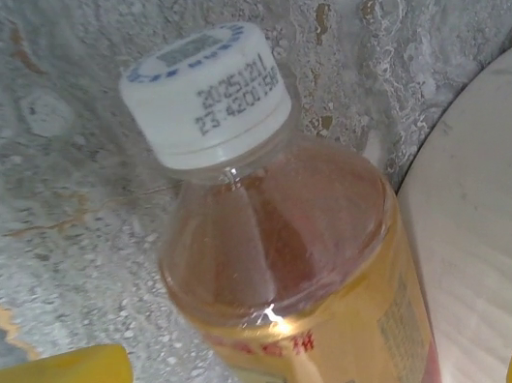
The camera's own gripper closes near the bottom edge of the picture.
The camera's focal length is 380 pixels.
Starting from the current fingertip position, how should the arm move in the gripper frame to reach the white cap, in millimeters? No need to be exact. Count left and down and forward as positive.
[19, -63, -3]

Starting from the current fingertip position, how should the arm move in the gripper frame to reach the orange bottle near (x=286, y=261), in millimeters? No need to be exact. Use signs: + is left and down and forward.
[7, -28, 4]

